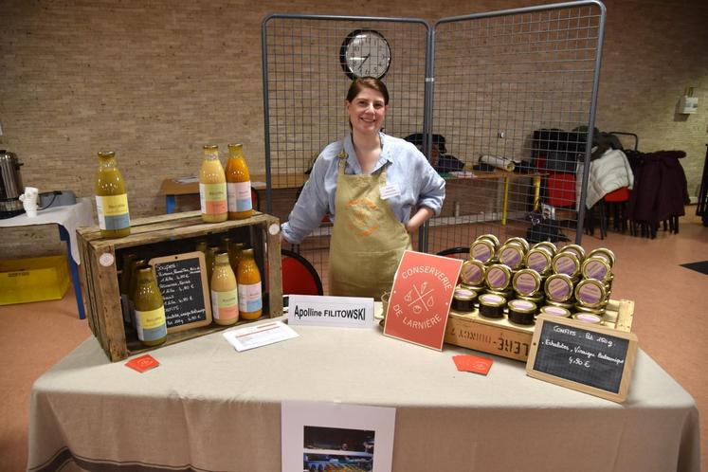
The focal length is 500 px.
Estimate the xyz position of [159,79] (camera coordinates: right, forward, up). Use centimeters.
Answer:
(-190, 486, 153)

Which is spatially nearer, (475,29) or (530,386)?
(530,386)

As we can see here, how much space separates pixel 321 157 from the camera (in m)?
2.03

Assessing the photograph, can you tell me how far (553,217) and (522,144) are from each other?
4.21 m

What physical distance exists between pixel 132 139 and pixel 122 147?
0.12 m

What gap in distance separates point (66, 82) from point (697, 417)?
5.20 meters

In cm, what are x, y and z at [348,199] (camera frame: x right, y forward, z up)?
(-2, 196, 14)

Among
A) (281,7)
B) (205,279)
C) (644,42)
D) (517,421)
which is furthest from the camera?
(644,42)

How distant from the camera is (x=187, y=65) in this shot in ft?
16.1

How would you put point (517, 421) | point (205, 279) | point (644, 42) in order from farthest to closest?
point (644, 42), point (205, 279), point (517, 421)

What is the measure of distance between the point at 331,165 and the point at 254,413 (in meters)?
1.09

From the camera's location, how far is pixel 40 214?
3.51 metres

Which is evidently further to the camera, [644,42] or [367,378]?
[644,42]

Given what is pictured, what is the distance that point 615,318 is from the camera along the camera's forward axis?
1.37 metres

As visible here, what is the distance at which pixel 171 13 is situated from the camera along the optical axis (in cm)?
475

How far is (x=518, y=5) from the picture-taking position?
613 cm

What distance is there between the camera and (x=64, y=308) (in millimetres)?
3799

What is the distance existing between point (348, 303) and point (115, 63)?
4236 mm

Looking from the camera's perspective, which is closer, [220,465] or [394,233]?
[220,465]

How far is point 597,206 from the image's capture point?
604 centimetres

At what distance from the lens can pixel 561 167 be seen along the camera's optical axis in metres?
5.65

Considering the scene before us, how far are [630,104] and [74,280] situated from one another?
278 inches

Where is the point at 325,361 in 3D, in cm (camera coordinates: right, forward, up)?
(-8, 136, -34)
